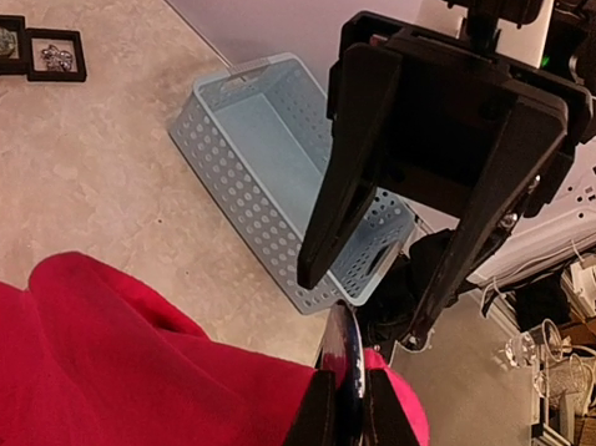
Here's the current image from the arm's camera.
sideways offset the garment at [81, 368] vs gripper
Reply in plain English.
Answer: 18.0 cm to the left.
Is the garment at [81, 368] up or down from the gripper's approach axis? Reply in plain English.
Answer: You'd move down.
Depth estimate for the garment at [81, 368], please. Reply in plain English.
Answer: The depth is 24.5 cm.
